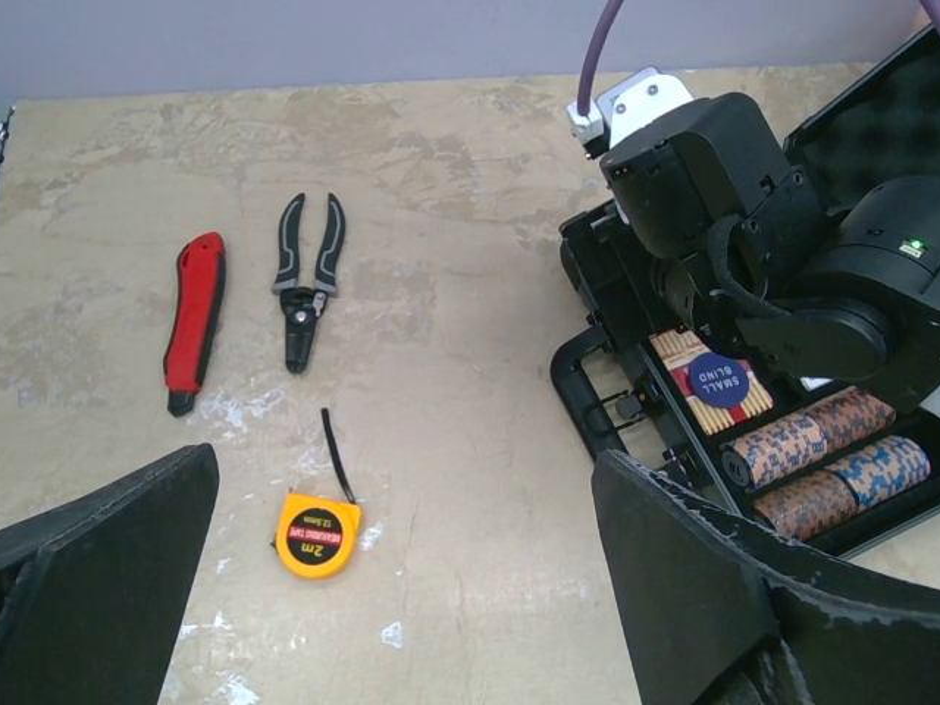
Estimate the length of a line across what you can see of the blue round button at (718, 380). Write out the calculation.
True size ≈ 4.9 cm
Edges: (688, 370), (748, 391)
Size in pixels = √((748 - 688)² + (391 - 370)²) = 64 px
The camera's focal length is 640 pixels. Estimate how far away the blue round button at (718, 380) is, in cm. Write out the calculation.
Depth = focal length · true size / size in pixels = 640 · 4.9 / 64 = 49.0 cm
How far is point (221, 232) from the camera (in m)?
0.58
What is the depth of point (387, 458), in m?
0.50
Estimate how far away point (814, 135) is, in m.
0.56
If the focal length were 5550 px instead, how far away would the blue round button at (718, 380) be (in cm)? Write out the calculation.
Depth = focal length · true size / size in pixels = 5550 · 4.9 / 64 = 424.9 cm
